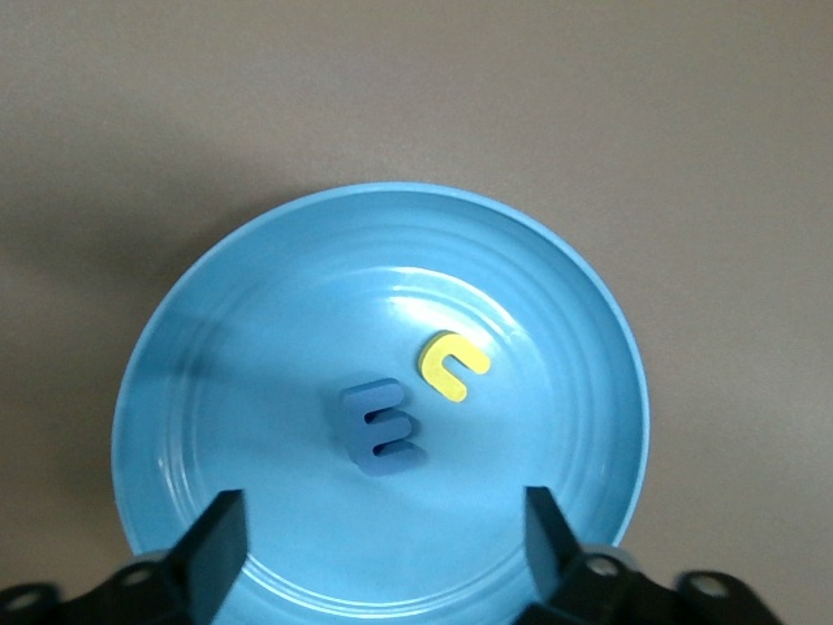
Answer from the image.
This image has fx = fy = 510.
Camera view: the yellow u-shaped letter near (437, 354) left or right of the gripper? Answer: right
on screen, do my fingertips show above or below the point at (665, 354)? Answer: below
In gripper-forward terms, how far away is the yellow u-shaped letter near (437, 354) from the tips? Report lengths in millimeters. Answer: 34 millimeters
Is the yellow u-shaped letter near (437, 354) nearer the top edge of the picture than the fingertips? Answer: yes
